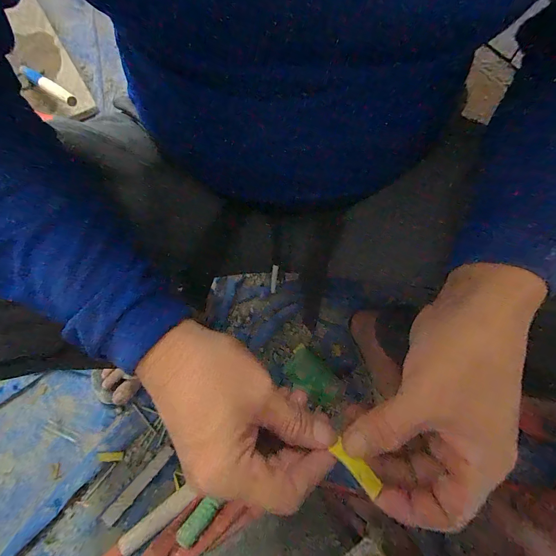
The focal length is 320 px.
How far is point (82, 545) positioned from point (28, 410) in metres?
0.252

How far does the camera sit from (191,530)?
0.490m

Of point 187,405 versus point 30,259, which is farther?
point 30,259

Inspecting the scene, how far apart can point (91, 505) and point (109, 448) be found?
0.293 feet

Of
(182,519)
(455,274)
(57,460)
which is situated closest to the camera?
(455,274)

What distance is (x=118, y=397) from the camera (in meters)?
0.578

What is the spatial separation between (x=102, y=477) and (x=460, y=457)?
60.7 centimetres

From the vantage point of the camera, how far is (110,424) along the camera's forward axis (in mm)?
584

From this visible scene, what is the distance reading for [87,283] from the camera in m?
0.266

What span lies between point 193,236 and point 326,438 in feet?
0.678

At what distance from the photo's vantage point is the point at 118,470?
559 mm

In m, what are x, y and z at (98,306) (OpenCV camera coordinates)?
(-0.153, 0.025, 0.270)

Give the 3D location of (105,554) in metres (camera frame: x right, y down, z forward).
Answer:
(-0.275, 0.441, 0.504)

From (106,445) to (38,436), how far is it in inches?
5.05

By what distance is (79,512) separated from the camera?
0.538m

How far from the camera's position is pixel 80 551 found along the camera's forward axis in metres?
0.509

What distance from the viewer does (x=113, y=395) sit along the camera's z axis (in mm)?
582

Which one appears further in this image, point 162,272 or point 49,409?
point 49,409

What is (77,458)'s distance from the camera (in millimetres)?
562

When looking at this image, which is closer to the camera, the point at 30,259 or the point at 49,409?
the point at 30,259

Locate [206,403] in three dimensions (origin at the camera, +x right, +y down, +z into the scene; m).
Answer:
(-0.038, 0.067, 0.169)

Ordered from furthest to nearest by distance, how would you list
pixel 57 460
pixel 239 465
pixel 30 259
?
pixel 57 460, pixel 30 259, pixel 239 465

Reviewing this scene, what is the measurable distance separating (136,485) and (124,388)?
164 mm
